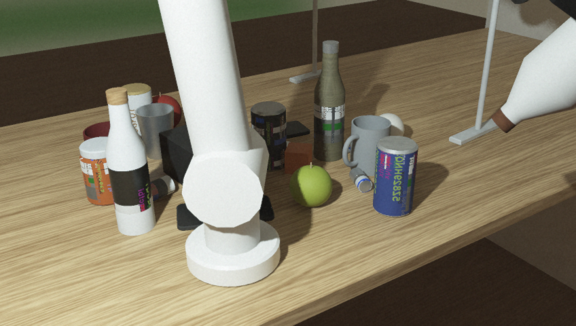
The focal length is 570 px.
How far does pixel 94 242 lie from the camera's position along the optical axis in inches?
35.13

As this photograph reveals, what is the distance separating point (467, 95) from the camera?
1.46 meters

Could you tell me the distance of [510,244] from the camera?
2267 mm

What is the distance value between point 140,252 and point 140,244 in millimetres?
22

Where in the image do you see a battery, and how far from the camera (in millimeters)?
[360, 180], 1013 millimeters

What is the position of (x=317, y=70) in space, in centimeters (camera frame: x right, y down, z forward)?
(8.4, -26.0, 161.9)

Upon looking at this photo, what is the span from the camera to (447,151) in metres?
1.17

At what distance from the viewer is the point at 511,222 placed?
0.97 metres

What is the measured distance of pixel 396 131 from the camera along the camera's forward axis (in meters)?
1.16

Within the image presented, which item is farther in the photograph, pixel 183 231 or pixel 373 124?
pixel 373 124

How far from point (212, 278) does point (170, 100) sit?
571mm

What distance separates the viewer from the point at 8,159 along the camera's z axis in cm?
116.1

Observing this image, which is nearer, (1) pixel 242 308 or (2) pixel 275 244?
(1) pixel 242 308

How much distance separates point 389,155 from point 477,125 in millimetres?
423

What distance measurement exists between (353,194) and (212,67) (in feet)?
1.40

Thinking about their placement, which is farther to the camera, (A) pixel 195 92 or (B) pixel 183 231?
(B) pixel 183 231

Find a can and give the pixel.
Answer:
(394, 176)

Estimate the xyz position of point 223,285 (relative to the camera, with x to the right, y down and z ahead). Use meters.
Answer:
(-0.088, 0.168, 0.785)

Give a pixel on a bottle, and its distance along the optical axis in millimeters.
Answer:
[128, 168], 855 millimeters

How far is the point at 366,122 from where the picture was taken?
110.4 centimetres
